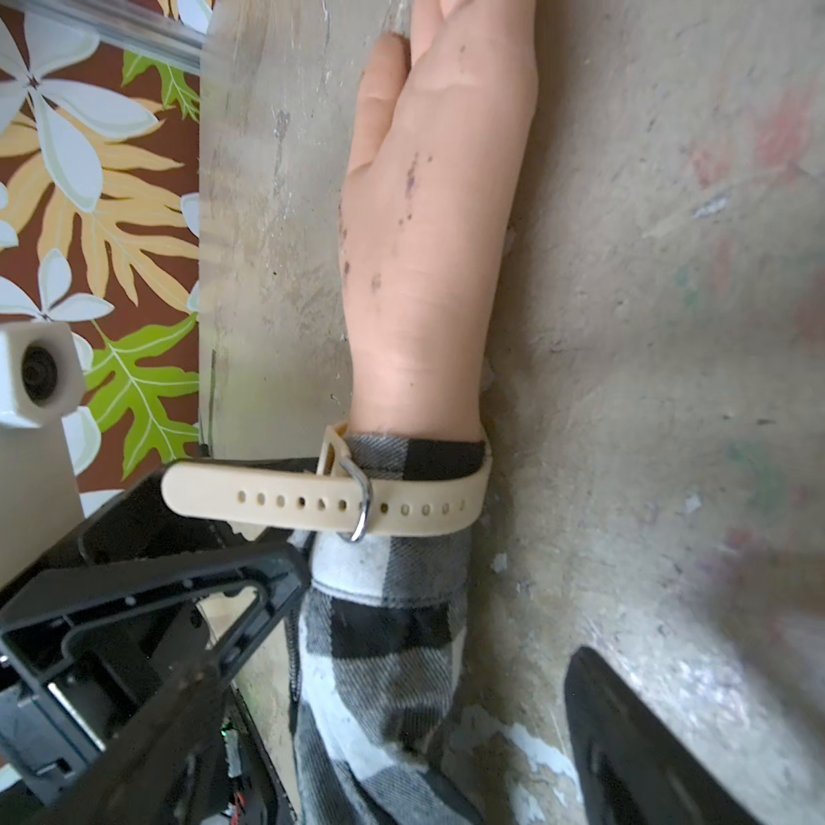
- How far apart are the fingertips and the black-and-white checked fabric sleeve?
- 3.2 centimetres.
